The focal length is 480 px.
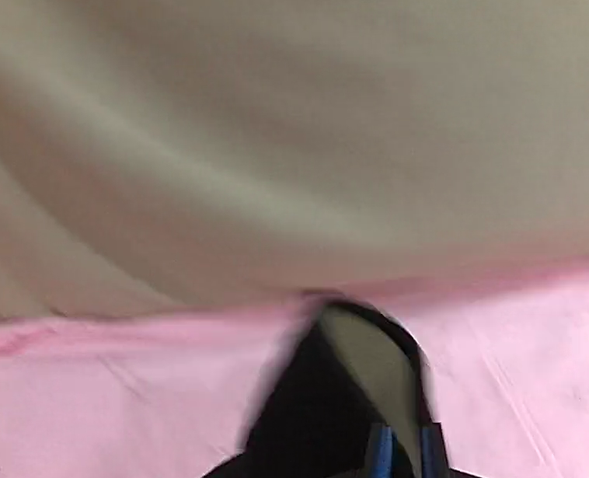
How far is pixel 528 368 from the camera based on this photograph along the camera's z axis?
1.404ft

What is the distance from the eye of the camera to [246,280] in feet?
1.60

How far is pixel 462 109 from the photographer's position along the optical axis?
1.171 ft

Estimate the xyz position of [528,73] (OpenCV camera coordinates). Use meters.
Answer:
(0.179, -0.142, 0.340)

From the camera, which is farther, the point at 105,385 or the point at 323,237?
the point at 105,385

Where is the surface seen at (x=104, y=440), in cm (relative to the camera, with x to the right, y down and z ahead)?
(-20.0, 18.8, 42.4)

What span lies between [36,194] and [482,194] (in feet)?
1.37

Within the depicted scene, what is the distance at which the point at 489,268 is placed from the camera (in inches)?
19.46

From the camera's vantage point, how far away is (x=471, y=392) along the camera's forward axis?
16.35 inches

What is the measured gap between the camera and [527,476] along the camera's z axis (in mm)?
322

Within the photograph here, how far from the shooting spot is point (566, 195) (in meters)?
0.41

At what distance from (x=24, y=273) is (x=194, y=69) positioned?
1.034 ft

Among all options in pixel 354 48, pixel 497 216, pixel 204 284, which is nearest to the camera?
pixel 354 48

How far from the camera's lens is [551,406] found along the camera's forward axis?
380mm

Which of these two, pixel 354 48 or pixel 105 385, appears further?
pixel 105 385

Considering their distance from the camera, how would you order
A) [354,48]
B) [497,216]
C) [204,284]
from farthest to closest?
[204,284] → [497,216] → [354,48]

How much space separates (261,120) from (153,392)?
30.0cm

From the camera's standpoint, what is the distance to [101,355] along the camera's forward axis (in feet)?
1.76

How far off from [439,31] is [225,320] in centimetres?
36.7

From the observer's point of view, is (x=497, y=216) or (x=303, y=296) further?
(x=303, y=296)

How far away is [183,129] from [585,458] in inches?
17.06

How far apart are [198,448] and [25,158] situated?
310 millimetres

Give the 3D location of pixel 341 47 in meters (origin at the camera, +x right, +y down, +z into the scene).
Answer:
(0.028, -0.141, 0.334)
